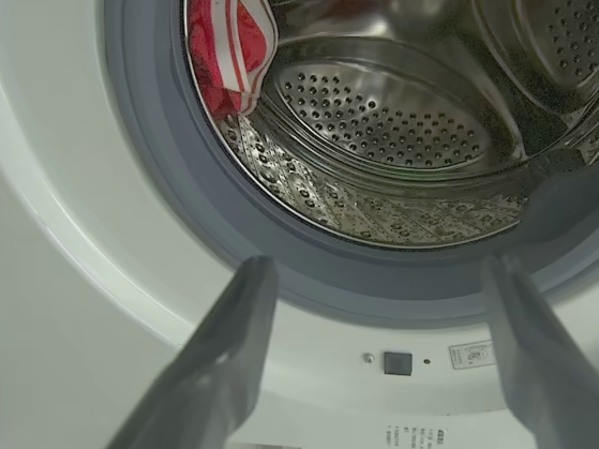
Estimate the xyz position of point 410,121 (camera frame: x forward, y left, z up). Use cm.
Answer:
(72.5, -15.3, 14.2)

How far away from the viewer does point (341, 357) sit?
0.42 meters

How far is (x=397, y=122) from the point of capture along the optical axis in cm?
73.2

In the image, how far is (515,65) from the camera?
0.63 m

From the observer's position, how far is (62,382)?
484 millimetres

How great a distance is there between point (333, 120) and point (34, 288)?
0.45m

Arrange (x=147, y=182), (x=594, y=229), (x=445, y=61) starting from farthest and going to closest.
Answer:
(x=445, y=61) > (x=147, y=182) > (x=594, y=229)

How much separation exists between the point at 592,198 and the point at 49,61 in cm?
34.9

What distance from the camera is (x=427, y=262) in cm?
40.5

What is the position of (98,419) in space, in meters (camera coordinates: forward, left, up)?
(0.502, 0.179, -0.176)

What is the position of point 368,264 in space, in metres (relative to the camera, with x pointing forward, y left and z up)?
(0.408, -0.053, -0.031)

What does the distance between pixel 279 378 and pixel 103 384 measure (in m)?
0.15

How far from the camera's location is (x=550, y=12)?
579 mm

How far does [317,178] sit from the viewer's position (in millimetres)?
734

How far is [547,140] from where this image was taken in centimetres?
66.8

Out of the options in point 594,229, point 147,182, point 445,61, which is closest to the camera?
point 594,229

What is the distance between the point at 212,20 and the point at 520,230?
276 mm

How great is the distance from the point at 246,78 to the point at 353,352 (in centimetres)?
22.5

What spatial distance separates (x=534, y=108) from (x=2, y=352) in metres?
0.63

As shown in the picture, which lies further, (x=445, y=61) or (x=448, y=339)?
(x=445, y=61)

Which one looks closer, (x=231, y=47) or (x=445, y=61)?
(x=231, y=47)

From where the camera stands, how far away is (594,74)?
0.59m
